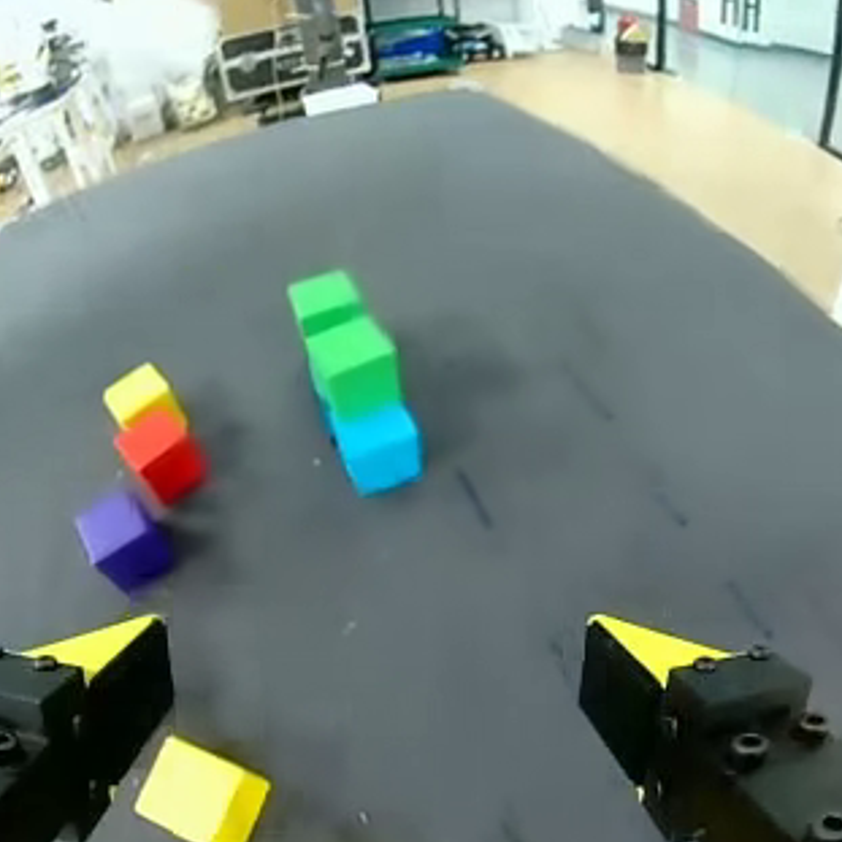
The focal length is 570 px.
A grasp on the green cube at [353, 356] requires a jaw opening of about 3.4 centimetres.
The picture puts the yellow cube at [201, 797] at a depth of 14.4 centimetres.
The actual distance between the yellow cube at [201, 797] and the green cube at [353, 356] is close to 17.5 centimetres.
The purple cube at [128, 545] and the red cube at [158, 450] sit about 5.0 centimetres from each other.
